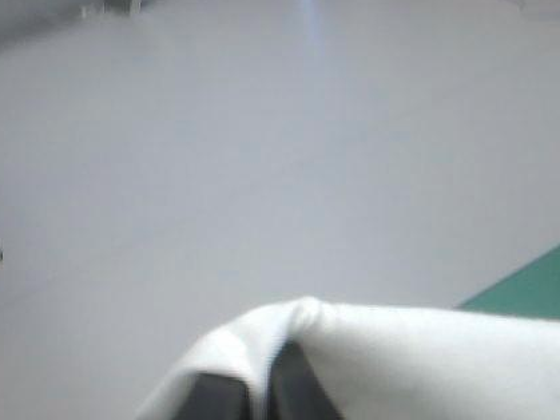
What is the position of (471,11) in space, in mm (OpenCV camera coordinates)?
(990, -1032, 3505)

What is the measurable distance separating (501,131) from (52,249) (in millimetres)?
1632

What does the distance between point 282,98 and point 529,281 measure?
2277 mm

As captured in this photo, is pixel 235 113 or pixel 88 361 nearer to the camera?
pixel 88 361

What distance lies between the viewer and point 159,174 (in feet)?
8.462

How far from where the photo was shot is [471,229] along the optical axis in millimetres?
1947

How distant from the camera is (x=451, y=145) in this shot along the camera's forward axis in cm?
237.9

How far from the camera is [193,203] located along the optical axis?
2.340 m

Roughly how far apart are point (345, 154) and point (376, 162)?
136 mm

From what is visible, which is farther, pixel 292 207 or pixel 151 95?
pixel 151 95

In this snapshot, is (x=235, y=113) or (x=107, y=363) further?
(x=235, y=113)

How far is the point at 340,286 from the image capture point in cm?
183.4

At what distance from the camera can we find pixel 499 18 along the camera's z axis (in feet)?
10.970

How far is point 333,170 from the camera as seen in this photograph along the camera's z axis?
236.5cm

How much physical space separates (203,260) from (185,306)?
21.1 centimetres

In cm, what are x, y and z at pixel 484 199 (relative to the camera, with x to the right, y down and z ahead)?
(62.6, -3.1, 205.9)

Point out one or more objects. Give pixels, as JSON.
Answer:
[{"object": "cloth", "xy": [460, 395]}]

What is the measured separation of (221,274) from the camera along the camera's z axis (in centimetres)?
197.3
